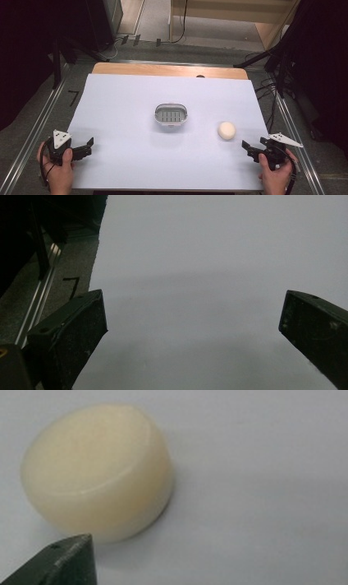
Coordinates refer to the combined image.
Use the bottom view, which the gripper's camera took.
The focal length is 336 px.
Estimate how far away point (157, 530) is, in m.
0.155
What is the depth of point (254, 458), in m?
0.168
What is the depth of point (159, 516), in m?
0.159
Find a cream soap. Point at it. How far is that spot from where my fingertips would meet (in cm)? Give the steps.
Where the fingertips would meet: pixel (237, 551), depth ≈ 11.2 cm
Cream soap: pixel (98, 470), depth ≈ 13.5 cm
Ahead = object depth - fingertip depth = 13.5 - 11.2 = 2.3 cm
Right of the fingertips ≈ -5.4 cm
Down from the fingertips ≈ -3.2 cm
Straight-line distance = √(ahead² + right² + down²) = √(2.3² + (-5.4)² + (-3.2)²) = 6.7 cm
